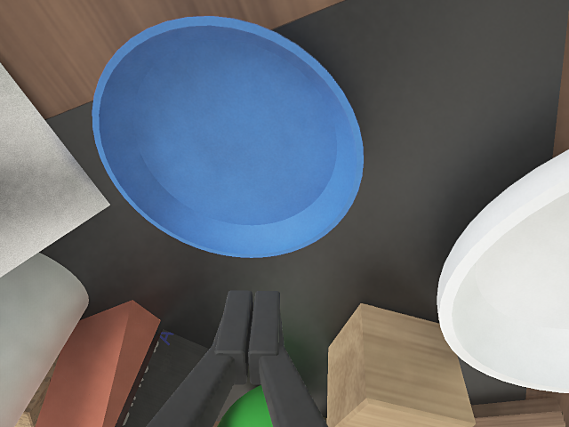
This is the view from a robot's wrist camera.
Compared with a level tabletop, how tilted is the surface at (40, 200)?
51°.
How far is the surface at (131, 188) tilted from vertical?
19°.
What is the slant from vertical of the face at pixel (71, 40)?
90°.
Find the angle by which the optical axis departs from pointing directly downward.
41°.
